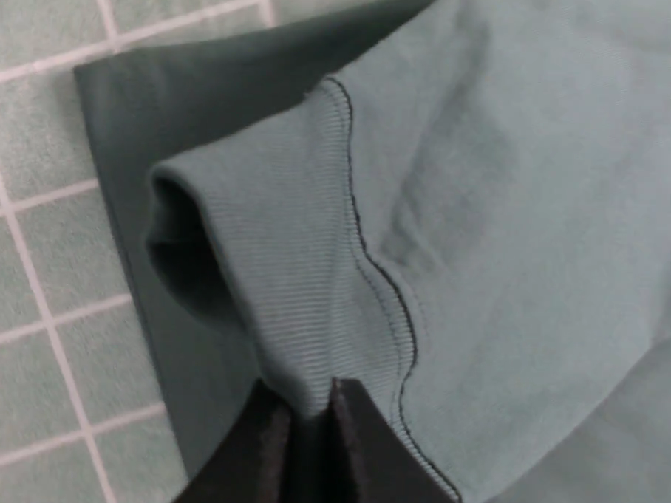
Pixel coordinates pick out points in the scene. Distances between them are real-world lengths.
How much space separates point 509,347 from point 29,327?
155mm

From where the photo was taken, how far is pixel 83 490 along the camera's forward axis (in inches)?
8.79

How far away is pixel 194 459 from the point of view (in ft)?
0.746

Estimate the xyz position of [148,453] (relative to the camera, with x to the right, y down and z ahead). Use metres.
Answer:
(-0.064, 0.070, 0.226)

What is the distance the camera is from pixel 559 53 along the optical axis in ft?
0.707

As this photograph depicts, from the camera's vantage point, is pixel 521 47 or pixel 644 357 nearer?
pixel 521 47

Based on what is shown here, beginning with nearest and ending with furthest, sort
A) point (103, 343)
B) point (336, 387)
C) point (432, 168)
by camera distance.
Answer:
point (336, 387)
point (432, 168)
point (103, 343)

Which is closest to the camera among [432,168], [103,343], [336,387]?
[336,387]

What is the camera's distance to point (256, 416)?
98 millimetres

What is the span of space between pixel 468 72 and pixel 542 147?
0.108 feet

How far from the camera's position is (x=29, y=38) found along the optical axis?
208 millimetres

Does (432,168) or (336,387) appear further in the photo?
(432,168)

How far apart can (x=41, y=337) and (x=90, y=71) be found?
0.293 ft

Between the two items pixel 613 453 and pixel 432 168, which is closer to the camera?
pixel 432 168

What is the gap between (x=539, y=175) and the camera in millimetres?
212

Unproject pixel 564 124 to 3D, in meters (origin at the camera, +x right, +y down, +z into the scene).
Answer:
(0.071, -0.040, 0.215)

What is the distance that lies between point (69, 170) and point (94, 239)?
2.4 centimetres

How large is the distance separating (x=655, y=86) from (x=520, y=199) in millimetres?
64

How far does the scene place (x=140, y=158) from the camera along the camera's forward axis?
0.707 ft

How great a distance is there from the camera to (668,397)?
0.770ft

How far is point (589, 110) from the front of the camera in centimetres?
21.9

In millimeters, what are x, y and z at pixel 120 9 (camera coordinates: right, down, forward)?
(-68, -77, 211)

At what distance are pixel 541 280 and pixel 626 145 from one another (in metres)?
0.054
